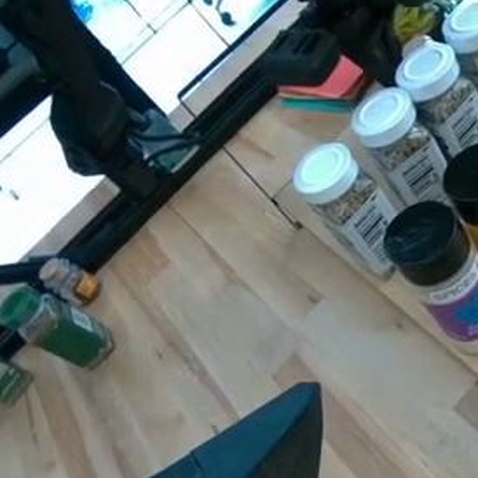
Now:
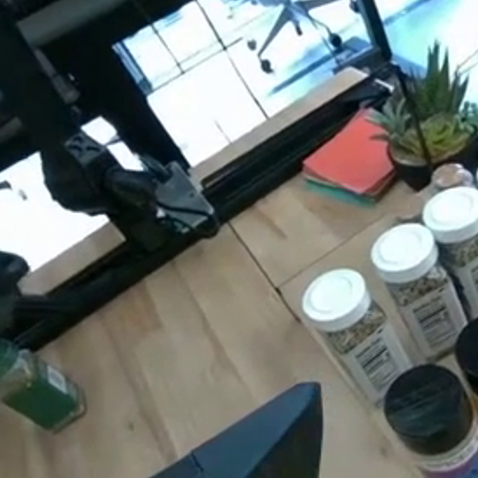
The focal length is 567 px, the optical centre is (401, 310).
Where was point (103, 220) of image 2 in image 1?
[96, 180]
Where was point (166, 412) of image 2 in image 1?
[190, 336]
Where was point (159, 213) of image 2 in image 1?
[146, 155]
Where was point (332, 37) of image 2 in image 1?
out of view
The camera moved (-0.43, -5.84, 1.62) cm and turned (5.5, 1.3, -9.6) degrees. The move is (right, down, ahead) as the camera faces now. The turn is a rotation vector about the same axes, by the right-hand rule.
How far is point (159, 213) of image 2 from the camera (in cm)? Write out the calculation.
In image 1: (146, 155)
Lens distortion: small
Without the rotation = (146, 155) rotated by (-5.5, -1.3, 9.6) degrees = (162, 170)
Shift in y = 170 − 213 = -43 px
Pixels from centre = 170 − 310 = -140 px
Depth = (focal length × move down − pixels from centre × move ahead) / shift = (567 × (-5.84) − (-140) × 1.62) / (-43) = (-3311.28 − (-226.8)) / (-43) = -3084.48 / (-43) = 71.7 cm
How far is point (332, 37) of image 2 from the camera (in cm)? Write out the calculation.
In image 1: out of view, so can't triangulate
Estimated depth ≈ 309.1 cm
